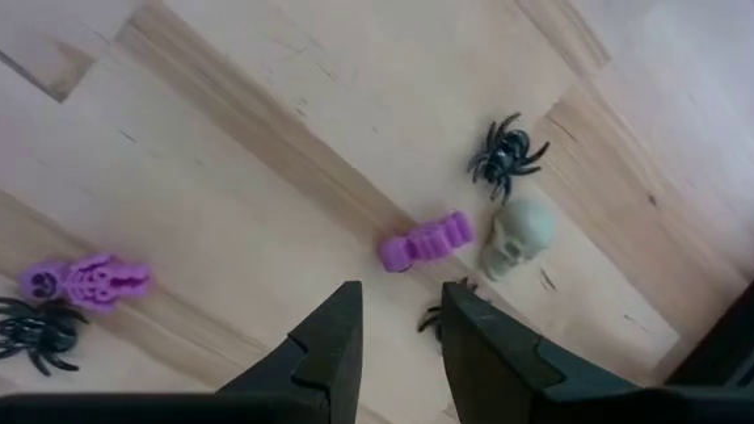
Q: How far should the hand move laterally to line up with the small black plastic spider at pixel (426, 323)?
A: Right by 13 mm.
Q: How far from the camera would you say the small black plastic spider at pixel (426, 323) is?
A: 174 mm.
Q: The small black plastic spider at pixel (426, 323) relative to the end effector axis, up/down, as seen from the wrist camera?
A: Down by 39 mm.
